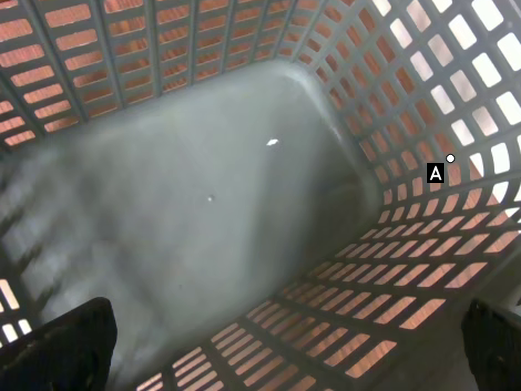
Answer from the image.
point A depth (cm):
32.3
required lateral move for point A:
right
